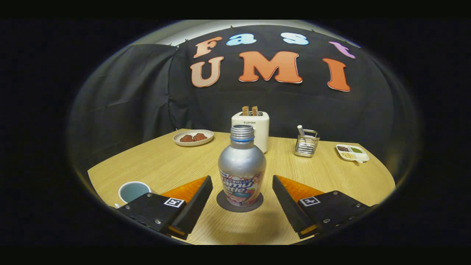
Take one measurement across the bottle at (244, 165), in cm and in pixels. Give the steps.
Real size ~ 6.5 cm
Edge pixels: (218, 165), (265, 165)
Apparent size = 265 - 218 = 47 px
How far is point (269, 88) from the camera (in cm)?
62.3
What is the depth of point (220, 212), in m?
0.191
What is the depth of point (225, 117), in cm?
79.8
